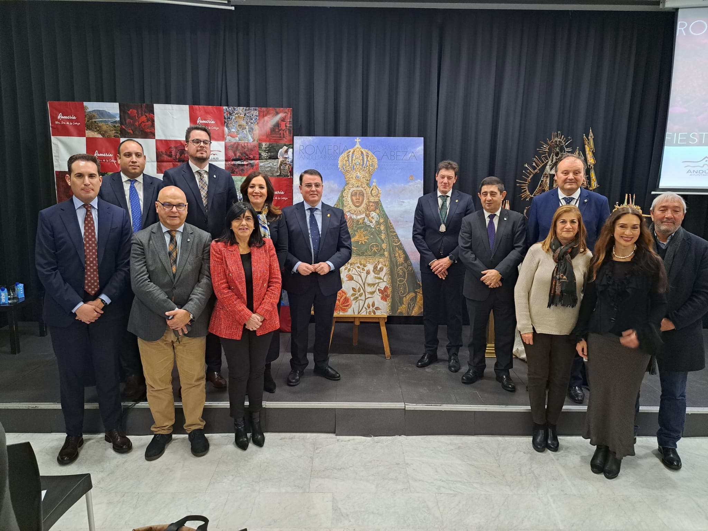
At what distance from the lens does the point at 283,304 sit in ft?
14.7

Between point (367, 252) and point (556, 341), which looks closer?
point (556, 341)

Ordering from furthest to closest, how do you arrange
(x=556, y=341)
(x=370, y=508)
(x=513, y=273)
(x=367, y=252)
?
1. (x=367, y=252)
2. (x=513, y=273)
3. (x=556, y=341)
4. (x=370, y=508)

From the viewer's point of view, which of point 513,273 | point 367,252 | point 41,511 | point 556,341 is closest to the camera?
point 41,511

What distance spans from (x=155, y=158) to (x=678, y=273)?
443 cm

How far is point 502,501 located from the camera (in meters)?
2.38

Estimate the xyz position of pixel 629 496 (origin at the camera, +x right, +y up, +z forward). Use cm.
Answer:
(155, -130, 242)

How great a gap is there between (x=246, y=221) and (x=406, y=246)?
209 cm

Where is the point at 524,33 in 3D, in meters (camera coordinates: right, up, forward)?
(1.86, 2.52, 4.65)

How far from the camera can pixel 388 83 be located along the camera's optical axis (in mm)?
4742

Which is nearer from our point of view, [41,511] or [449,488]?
[41,511]

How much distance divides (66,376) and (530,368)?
2.93m

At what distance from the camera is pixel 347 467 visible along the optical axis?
265 cm

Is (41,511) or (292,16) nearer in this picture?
(41,511)

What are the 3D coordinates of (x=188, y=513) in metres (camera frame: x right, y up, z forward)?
(-0.86, -1.29, 2.23)

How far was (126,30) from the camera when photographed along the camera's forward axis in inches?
181

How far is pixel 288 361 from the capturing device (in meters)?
3.82

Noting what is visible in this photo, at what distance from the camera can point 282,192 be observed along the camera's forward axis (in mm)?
4469

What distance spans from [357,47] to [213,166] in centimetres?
251

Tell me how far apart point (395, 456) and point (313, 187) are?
195cm

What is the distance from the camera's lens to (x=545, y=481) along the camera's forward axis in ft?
8.30

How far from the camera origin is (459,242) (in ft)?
11.0

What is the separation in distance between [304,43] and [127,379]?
12.3 ft
